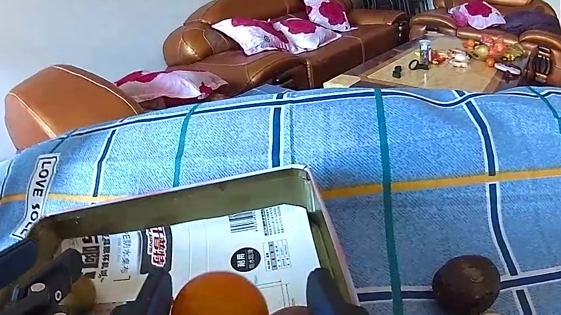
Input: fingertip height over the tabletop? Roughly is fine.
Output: The tips are 54 mm up.
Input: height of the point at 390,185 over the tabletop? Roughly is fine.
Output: Its height is 18 mm.
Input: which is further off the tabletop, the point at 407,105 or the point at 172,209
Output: The point at 407,105 is higher.
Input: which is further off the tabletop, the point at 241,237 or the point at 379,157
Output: The point at 379,157 is higher.
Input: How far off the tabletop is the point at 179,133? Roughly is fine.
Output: Its height is 44 mm.
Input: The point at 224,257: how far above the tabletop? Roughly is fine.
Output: Its height is 0 mm.
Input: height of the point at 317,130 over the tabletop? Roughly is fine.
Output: Its height is 41 mm.
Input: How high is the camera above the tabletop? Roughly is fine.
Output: It's 157 mm up.
